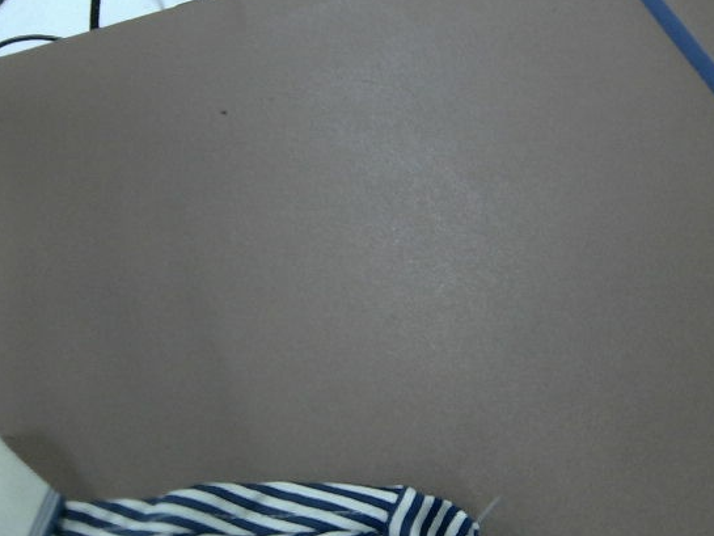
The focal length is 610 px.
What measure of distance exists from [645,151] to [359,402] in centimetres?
16.1

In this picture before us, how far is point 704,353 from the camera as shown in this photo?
0.712 ft

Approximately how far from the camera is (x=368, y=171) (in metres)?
0.262

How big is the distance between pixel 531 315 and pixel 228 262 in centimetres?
12.1

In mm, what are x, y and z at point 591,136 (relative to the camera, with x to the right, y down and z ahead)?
(102, -57, 261)

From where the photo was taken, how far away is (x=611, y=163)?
255 mm

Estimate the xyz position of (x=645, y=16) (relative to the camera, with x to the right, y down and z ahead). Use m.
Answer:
(0.140, -0.123, 0.288)

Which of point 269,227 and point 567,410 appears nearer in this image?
point 567,410

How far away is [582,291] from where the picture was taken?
0.758 feet

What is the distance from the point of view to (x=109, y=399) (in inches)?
8.94

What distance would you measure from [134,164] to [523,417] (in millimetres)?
196

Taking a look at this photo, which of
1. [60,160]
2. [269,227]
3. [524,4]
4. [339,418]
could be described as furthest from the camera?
[524,4]

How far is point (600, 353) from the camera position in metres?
0.220

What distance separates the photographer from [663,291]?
0.228 m

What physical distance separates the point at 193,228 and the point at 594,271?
16.4 cm

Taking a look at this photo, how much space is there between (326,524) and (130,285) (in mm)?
123

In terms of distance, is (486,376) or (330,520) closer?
(330,520)

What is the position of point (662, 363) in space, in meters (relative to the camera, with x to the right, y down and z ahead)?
(0.110, 0.035, 0.217)

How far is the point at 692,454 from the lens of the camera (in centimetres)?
20.3

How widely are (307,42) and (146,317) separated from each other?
15.4 centimetres

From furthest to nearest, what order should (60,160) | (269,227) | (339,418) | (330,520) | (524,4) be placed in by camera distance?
(524,4) > (60,160) > (269,227) > (339,418) > (330,520)

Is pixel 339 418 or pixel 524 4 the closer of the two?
pixel 339 418

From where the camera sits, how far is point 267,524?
0.654 ft
